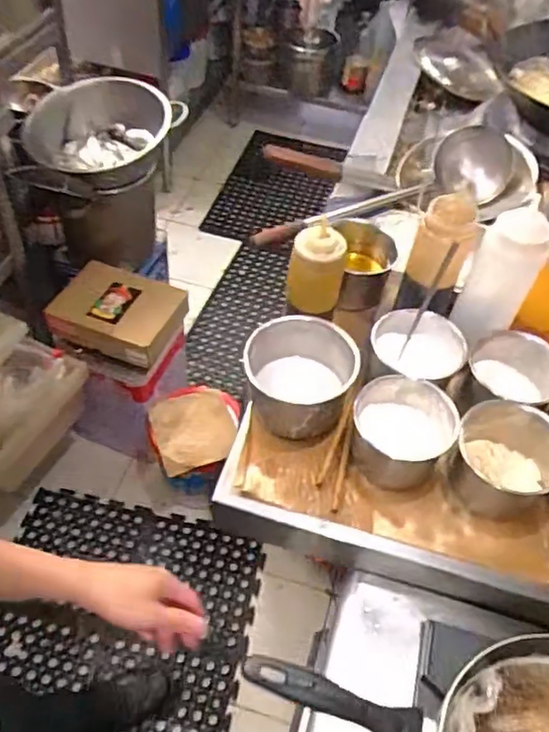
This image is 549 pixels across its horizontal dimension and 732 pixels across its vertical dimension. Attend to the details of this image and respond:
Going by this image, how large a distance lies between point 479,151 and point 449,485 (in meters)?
0.727

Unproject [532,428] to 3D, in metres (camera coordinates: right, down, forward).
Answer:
(0.308, 0.075, 0.729)

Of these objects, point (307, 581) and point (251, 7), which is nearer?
point (307, 581)

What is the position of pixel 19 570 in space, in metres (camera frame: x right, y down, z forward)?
(-0.220, 0.176, 0.508)

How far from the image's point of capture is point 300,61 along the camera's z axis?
2.460 metres

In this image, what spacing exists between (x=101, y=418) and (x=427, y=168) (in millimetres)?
989

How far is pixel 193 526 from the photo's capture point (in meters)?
1.505

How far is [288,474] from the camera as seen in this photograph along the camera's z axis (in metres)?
0.747

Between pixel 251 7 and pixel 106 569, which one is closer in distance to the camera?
pixel 106 569

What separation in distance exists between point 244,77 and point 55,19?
4.666 ft

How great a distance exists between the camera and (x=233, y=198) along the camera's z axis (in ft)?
7.253

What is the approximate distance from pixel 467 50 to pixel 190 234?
3.402 feet

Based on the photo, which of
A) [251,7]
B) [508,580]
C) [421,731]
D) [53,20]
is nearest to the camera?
[421,731]

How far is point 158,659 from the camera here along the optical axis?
130.7cm

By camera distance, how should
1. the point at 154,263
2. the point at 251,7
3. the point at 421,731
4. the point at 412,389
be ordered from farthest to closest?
the point at 251,7
the point at 154,263
the point at 412,389
the point at 421,731

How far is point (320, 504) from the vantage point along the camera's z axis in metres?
0.723

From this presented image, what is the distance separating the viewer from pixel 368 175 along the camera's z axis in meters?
1.123

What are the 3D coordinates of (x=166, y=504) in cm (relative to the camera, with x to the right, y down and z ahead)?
(-28.9, 37.0, 159.0)

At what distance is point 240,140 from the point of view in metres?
2.632

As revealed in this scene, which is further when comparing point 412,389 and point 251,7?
point 251,7

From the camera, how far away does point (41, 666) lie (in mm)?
1274

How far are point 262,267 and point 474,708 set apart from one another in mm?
1715

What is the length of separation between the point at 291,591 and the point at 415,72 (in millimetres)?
1250
